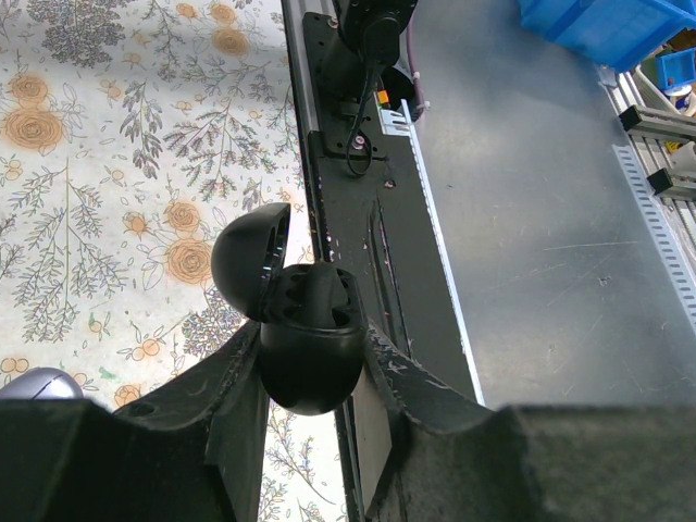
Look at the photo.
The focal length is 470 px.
Going straight from the black oval case seen at (311, 359) to point (396, 343) covers 332 millimetres.
The camera is separated from point (275, 44) by 516 millimetres.
The camera is separated from the black oval case seen at (311, 359) by 95 millimetres.
